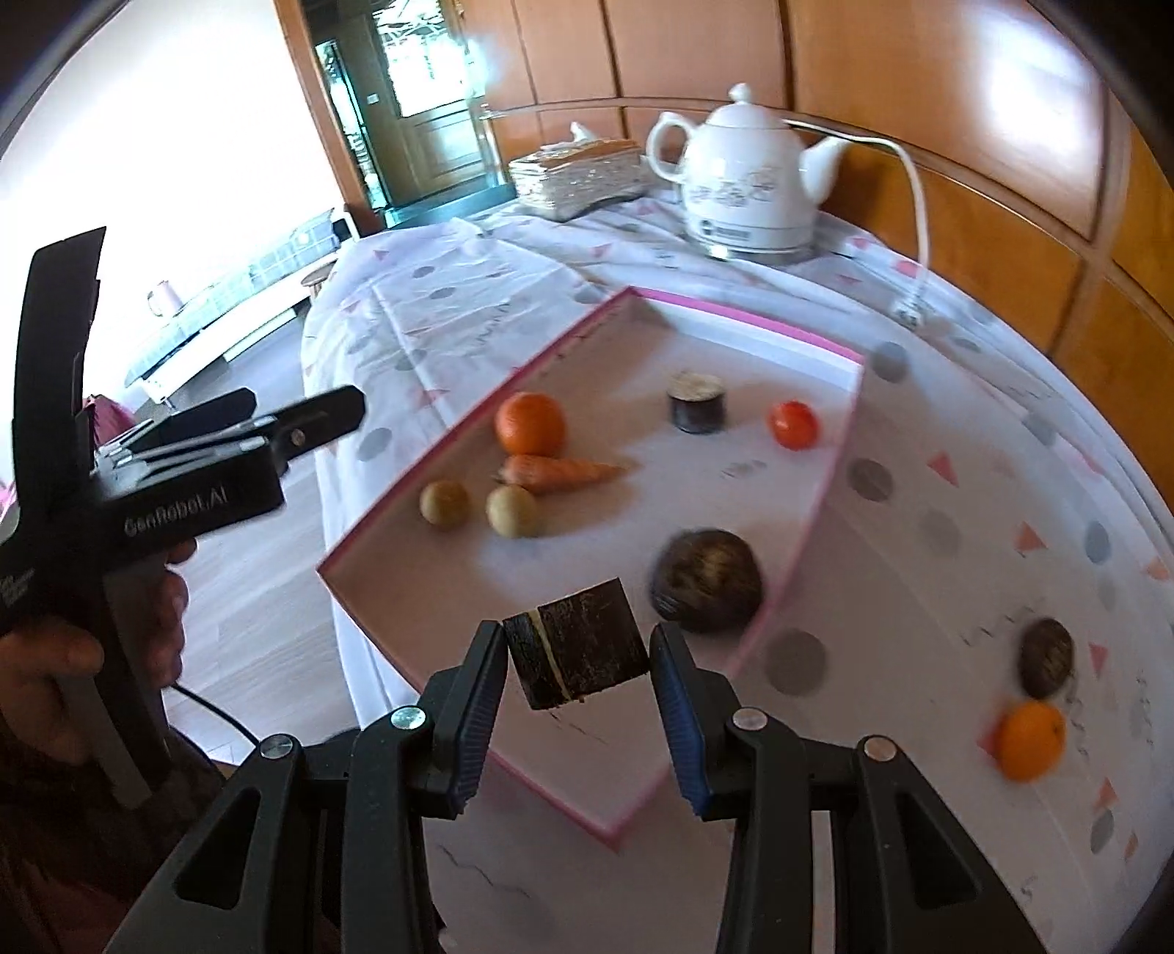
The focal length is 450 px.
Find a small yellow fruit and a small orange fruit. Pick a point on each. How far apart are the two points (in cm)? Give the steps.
Small yellow fruit: at (446, 498), depth ≈ 22.6 cm
Small orange fruit: at (532, 425), depth ≈ 23.6 cm
Gap across the image ≈ 5.8 cm
Depth gap = 23.6 - 22.6 = 1.0 cm
Total distance = sqrt(gap across the image^2 + depth gap^2) = sqrt(5.8^2 + 1.0^2) = 5.9 cm
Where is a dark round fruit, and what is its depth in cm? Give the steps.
Position in the image: (706, 581)
Edges: (649, 586), (760, 575)
Apparent size = sqrt((760 - 649)^2 + (586 - 575)^2) = 112 px
Actual size ≈ 4.7 cm
Depth = focal length * actual size / apparent size = 450 * 4.7 / 112 = 18.9 cm
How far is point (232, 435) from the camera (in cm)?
10.4
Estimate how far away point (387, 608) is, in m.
0.219
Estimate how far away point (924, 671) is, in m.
0.158
